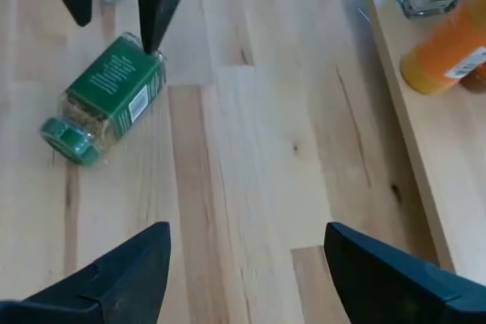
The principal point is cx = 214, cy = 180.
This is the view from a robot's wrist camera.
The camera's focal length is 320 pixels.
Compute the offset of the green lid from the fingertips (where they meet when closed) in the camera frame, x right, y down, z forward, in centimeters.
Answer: (-11.7, -5.0, 11.5)
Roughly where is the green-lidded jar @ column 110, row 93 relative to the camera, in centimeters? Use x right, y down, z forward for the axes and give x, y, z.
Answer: (-7.9, -6.4, 23.5)
